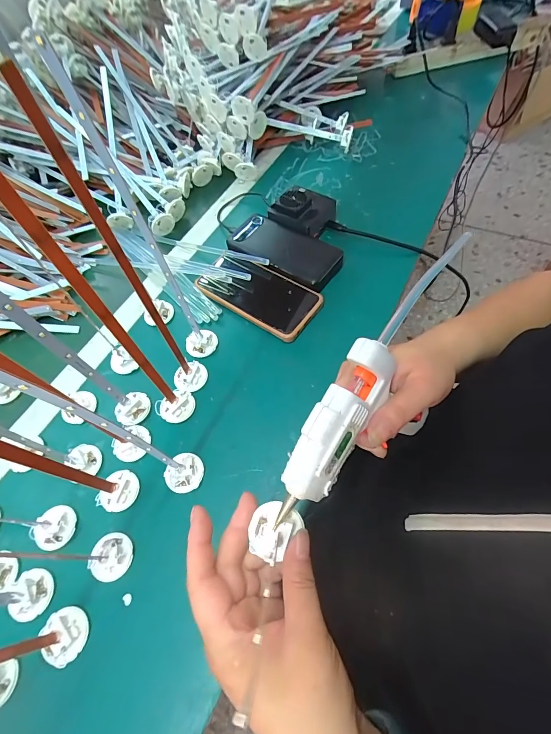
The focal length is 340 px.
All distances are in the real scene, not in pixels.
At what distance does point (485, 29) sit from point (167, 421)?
909mm

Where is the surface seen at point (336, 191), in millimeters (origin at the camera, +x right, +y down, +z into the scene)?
(99, -281, 543)

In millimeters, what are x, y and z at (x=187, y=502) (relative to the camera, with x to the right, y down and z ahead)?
(-86, 133, 332)

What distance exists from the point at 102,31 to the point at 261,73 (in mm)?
296

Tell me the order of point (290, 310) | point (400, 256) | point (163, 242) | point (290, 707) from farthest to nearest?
1. point (163, 242)
2. point (400, 256)
3. point (290, 310)
4. point (290, 707)

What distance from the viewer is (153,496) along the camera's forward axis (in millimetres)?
339

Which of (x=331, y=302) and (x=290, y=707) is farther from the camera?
(x=331, y=302)

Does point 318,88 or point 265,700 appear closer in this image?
point 265,700

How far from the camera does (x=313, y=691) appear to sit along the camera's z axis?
0.174 metres

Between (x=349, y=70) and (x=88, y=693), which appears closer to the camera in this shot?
(x=88, y=693)

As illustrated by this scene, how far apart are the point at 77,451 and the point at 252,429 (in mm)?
184

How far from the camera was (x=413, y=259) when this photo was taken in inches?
18.35

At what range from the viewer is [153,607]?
0.960 ft

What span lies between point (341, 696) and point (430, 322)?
1256 millimetres

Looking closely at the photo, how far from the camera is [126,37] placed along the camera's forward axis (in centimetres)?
59.9

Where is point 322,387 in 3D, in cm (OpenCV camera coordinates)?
(5.4, 2.3, 38.7)

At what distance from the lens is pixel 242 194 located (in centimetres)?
54.5

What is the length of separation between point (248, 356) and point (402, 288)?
0.230 m

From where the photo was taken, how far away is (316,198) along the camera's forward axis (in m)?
0.485

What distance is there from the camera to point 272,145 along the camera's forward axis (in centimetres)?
60.8

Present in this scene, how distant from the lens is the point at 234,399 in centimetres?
38.7

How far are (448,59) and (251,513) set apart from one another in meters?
0.898

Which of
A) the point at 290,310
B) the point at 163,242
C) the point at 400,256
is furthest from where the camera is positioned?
the point at 163,242
